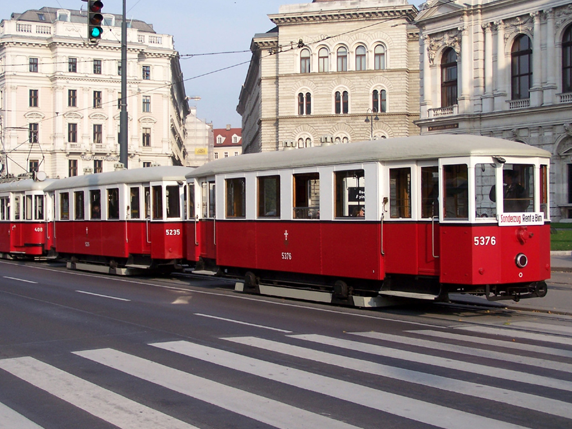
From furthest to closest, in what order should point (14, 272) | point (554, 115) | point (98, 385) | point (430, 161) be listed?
1. point (554, 115)
2. point (14, 272)
3. point (430, 161)
4. point (98, 385)

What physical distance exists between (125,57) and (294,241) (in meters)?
12.9

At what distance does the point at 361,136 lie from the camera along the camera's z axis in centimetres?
6906

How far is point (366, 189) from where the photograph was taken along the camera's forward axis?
1369cm

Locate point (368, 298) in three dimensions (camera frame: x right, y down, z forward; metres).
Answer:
(1.52, 1.55, 13.86)

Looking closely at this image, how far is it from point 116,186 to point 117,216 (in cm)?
93

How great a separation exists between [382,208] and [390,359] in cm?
481

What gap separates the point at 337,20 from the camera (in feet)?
227

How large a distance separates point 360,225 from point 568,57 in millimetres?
39724

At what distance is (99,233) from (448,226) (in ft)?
47.1

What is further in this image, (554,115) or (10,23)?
(10,23)

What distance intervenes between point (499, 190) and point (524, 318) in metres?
2.32

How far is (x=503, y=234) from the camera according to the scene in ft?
40.2

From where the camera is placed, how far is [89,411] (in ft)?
22.2

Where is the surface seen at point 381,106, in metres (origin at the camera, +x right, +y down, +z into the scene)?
(8.86, -10.04, 69.41)

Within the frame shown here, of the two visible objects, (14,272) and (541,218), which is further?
(14,272)

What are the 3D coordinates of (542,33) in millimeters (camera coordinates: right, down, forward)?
(16860, -11915, 48983)

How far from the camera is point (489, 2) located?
5131cm

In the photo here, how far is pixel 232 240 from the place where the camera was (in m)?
17.1

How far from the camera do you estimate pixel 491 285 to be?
12.5 metres

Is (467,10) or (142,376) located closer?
(142,376)

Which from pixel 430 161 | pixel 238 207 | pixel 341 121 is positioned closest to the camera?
pixel 430 161

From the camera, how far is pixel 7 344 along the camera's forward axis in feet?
33.9
